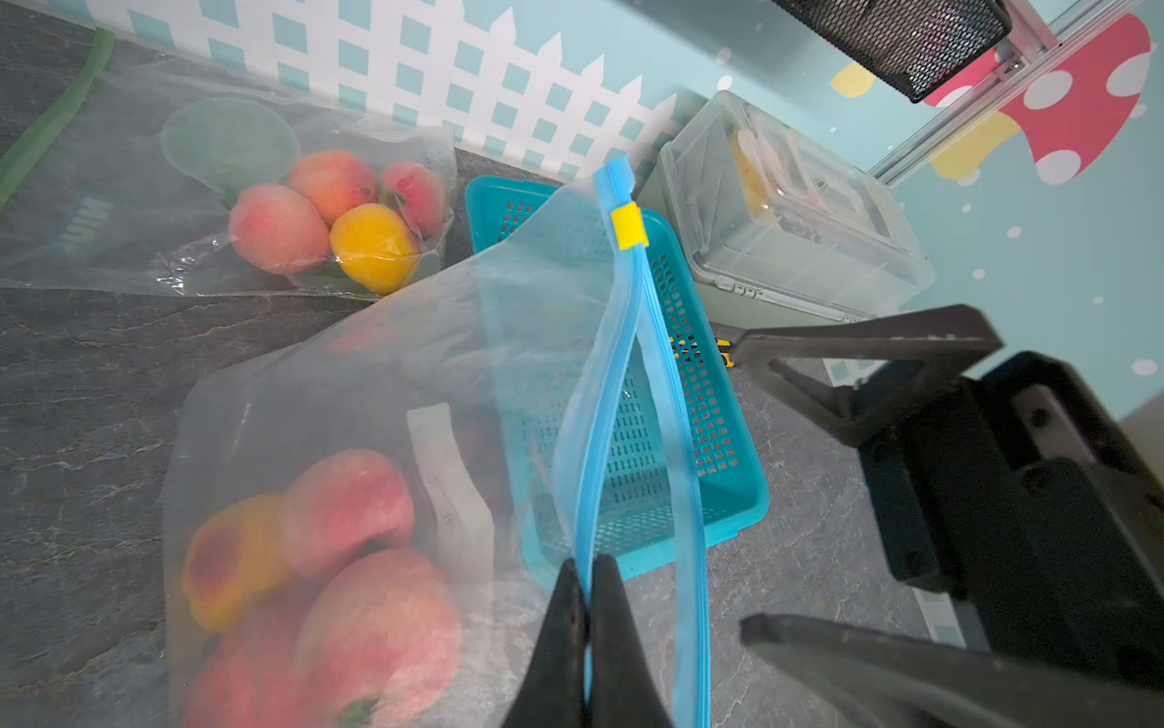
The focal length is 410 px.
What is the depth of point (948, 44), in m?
0.39
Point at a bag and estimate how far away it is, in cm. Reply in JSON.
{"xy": [200, 178], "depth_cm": 37.1}
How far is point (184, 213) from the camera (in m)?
0.35
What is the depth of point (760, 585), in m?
0.48
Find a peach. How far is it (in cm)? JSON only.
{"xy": [329, 178], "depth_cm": 37.4}
